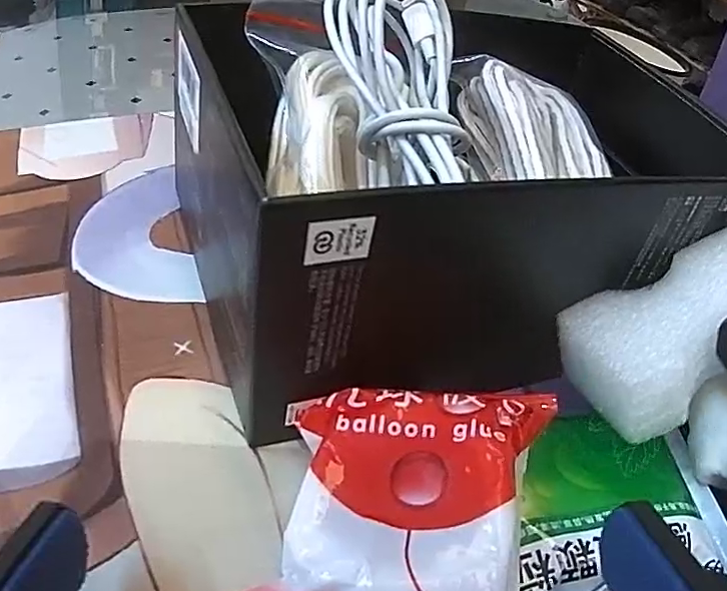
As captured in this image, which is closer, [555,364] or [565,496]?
[565,496]

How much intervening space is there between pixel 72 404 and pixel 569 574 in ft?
0.431

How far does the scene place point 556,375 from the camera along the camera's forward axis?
0.181 metres

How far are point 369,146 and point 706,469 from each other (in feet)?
0.429

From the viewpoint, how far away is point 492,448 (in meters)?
0.122

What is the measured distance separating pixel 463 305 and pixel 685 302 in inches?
2.39

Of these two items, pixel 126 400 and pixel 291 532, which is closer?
pixel 291 532

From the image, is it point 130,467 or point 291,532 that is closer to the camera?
point 291,532

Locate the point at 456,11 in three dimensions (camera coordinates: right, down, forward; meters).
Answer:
(0.035, -0.107, 0.212)

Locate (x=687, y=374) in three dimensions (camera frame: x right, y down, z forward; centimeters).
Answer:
(8.2, 1.9, 13.9)

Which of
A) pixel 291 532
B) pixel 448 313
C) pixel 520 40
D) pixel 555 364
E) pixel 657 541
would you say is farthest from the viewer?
pixel 520 40

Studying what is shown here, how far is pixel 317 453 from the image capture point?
128mm

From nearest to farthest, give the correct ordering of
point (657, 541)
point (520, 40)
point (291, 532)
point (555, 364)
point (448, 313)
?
point (657, 541) < point (291, 532) < point (448, 313) < point (555, 364) < point (520, 40)

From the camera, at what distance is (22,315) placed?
16.7 cm

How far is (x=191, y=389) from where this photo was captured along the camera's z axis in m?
0.159

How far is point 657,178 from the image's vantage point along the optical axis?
0.135 m

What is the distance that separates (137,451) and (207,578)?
3.8cm

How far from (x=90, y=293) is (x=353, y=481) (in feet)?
0.353

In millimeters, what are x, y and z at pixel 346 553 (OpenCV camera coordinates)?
(-3, 49, 110)

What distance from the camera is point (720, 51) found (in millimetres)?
1256

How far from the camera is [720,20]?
1.370 meters

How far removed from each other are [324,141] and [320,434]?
0.088 metres

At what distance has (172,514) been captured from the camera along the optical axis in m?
0.132
